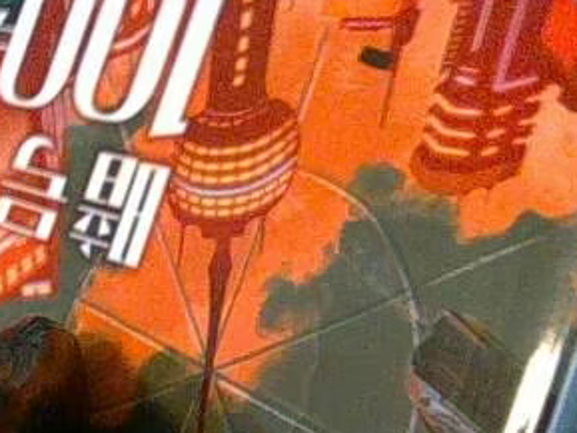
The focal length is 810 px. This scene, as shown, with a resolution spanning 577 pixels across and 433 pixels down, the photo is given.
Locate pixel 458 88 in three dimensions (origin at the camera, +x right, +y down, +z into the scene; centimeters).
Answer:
(1.7, -1.3, 8.5)

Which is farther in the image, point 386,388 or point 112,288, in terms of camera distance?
point 112,288

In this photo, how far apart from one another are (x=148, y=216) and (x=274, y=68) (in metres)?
0.025

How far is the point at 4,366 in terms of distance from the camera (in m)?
0.087

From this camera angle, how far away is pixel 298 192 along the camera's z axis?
93 millimetres

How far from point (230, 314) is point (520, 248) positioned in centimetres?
3.4

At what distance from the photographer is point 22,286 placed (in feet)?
0.368

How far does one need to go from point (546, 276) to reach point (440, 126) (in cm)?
1.9

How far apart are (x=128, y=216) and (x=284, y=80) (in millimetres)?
28

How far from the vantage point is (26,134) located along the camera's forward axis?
4.70 inches

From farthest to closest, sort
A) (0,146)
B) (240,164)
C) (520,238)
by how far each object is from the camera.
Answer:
(0,146)
(240,164)
(520,238)

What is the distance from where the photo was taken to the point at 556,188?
0.078 metres

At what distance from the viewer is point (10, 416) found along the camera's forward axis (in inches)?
2.92

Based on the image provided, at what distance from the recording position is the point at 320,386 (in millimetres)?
87

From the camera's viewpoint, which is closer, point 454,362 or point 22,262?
point 454,362

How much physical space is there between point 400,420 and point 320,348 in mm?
12

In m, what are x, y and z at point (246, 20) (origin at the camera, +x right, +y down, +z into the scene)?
(-0.005, -0.024, 0.104)

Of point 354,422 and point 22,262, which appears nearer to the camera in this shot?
point 354,422

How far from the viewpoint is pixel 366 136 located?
90 millimetres

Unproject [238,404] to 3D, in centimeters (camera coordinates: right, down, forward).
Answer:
(-0.6, 2.2, 9.1)

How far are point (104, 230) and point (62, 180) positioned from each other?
12mm

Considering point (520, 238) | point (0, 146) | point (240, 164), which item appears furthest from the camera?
point (0, 146)

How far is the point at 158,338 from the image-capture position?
0.099 meters
